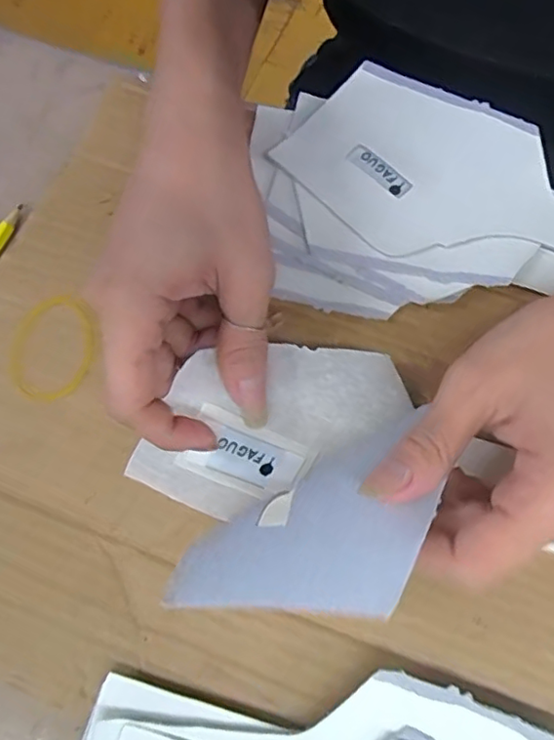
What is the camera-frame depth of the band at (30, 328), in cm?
28.2
